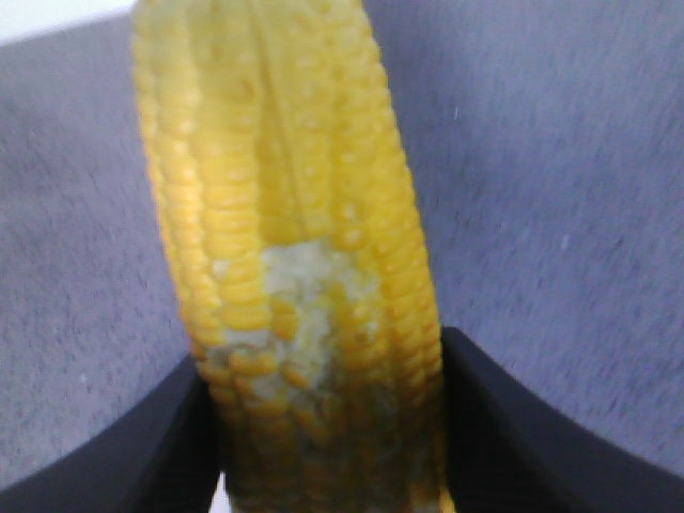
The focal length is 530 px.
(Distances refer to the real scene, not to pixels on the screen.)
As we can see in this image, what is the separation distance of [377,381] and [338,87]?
0.166 ft

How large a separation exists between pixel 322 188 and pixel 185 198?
2.2 centimetres

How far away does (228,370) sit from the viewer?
0.093 metres

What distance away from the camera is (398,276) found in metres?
0.091

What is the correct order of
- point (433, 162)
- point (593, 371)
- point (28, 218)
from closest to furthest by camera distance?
point (593, 371) → point (433, 162) → point (28, 218)

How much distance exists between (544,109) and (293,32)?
0.315m

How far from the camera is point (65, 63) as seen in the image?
1.491 ft

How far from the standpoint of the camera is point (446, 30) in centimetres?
38.8

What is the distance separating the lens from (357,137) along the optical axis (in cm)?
8.7

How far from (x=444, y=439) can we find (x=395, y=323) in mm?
31

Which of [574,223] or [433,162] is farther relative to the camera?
[433,162]

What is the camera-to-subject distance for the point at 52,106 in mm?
445

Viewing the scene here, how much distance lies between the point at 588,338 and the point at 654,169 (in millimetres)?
115

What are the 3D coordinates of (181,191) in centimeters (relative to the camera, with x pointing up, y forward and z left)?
(0.7, 8.6, 2.4)

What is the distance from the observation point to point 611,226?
32.5 centimetres

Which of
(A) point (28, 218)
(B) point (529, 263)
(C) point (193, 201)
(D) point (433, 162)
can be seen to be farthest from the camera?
(A) point (28, 218)

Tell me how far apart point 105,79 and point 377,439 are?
0.431m

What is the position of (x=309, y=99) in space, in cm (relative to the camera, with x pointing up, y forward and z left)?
(2.2, 8.4, 0.3)

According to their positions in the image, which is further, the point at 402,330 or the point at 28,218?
the point at 28,218

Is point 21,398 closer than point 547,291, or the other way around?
point 547,291

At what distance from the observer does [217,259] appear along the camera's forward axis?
88 millimetres

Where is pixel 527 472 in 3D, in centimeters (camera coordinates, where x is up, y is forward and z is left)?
(-3.2, 7.1, -2.7)

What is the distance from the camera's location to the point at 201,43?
82mm
